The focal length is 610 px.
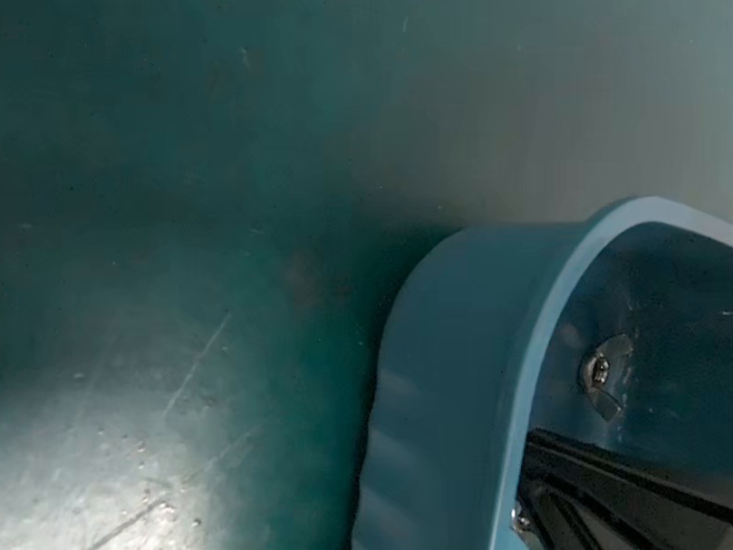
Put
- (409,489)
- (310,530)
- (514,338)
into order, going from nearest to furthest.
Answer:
(514,338) → (409,489) → (310,530)

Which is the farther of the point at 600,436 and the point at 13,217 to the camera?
the point at 600,436

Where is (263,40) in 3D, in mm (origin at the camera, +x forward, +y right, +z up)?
(148, -21, 48)

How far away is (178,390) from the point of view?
143mm

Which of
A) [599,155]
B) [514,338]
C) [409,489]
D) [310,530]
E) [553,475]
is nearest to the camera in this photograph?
[514,338]

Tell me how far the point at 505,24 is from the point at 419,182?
0.185ft

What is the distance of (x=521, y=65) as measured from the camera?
19.8 centimetres

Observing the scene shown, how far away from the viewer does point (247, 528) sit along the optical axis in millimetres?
156

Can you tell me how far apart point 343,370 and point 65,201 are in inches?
2.93

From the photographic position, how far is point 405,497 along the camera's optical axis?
5.78 inches

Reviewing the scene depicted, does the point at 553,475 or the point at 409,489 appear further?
the point at 553,475

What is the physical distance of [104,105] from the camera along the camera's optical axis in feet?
0.429

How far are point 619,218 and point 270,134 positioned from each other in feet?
0.270

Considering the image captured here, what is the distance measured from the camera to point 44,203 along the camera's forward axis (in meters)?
0.126

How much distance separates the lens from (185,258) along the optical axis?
0.464 ft

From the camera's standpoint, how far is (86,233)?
0.428 ft

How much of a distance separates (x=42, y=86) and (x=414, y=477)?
0.346 ft

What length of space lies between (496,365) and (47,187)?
0.091 metres

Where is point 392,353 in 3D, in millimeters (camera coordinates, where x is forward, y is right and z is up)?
(164, 8, -20)

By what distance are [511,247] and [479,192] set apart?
0.170 ft

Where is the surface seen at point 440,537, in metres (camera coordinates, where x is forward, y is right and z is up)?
(0.130, 0.017, -0.055)

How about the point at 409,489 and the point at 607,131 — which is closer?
the point at 409,489

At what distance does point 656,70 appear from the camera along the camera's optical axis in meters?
0.246
